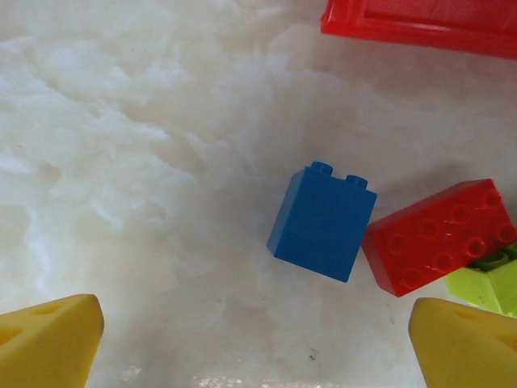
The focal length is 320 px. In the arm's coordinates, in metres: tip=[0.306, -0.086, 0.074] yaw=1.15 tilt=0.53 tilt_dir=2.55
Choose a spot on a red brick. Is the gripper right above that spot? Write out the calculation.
Red brick: at (440, 234)
Where the gripper would land: (242, 275)
Gap right in the picture ≈ 0.087 m
Gap up in the picture ≈ 0.021 m
Picture right, in the arm's axes = (cos(yaw), sin(yaw)) = (cos(1.15), sin(1.15)) = (0.408, 0.913)
Picture up, in the arm's axes = (-sin(yaw), cos(yaw)) = (-0.913, 0.408)
Move = gap right × picture right + gap up × picture up = 0.087 × (0.408, 0.913) + 0.021 × (-0.913, 0.408) = (0.016, 0.088) m
Goal = tip + move = (0.306, -0.086) + (0.016, 0.088) = (0.322, 0.002) m
Distance to move = √(0.016² + 0.088²) = 0.089 m
Lined up (within 0.02 m)? 0.089 ≥ 0.02, so no
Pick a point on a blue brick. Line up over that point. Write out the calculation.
Blue brick: at (323, 222)
Where the gripper would land: (242, 275)
Gap right in the picture ≈ 0.030 m
Gap up in the picture ≈ 0.026 m
Picture right, in the arm's axes = (cos(yaw), sin(yaw)) = (cos(1.15), sin(1.15)) = (0.408, 0.913)
Picture up, in the arm's axes = (-sin(yaw), cos(yaw)) = (-0.913, 0.408)
Move = gap right × picture right + gap up × picture up = 0.030 × (0.408, 0.913) + 0.026 × (-0.913, 0.408) = (-0.011, 0.038) m
Goal = tip + move = (0.306, -0.086) + (-0.011, 0.038) = (0.295, -0.048) m
Distance to move = √((-0.011)² + 0.038²) = 0.040 m
Already lined up (within 0.02 m)? 0.040 ≥ 0.02, so no
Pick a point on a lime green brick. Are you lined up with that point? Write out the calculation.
Lime green brick: at (485, 286)
Where the gripper would land: (242, 275)
Gap right in the picture ≈ 0.102 m
Gap up in the picture ≈ -0.001 m
Picture right, in the arm's axes = (cos(yaw), sin(yaw)) = (cos(1.15), sin(1.15)) = (0.408, 0.913)
Picture up, in the arm's axes = (-sin(yaw), cos(yaw)) = (-0.913, 0.408)
Move = gap right × picture right + gap up × picture up = 0.102 × (0.408, 0.913) + (-0.001) × (-0.913, 0.408) = (0.043, 0.093) m
Goal = tip + move = (0.306, -0.086) + (0.043, 0.093) = (0.349, 0.007) m
Distance to move = √(0.043² + 0.093²) = 0.102 m
Lined up (within 0.02 m)? 0.102 ≥ 0.02, so no
